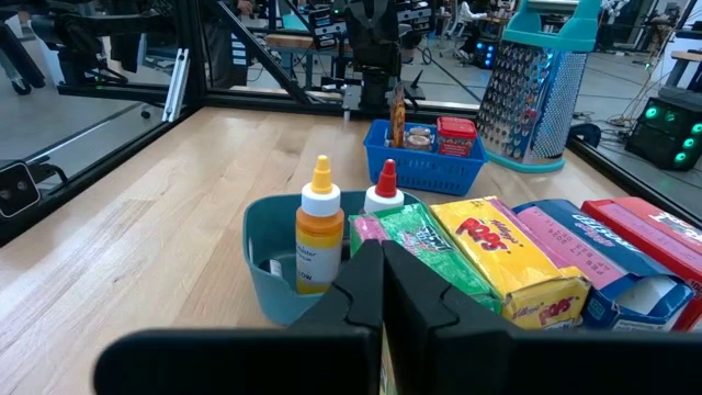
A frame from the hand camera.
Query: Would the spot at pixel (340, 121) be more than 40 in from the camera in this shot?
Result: no
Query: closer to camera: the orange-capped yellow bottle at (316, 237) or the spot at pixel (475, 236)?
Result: the spot at pixel (475, 236)
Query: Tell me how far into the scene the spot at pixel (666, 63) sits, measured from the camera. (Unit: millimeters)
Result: 3346 mm
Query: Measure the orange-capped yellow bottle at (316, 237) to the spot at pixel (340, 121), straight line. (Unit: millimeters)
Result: 483 mm
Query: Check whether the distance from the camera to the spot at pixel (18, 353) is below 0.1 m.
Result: no
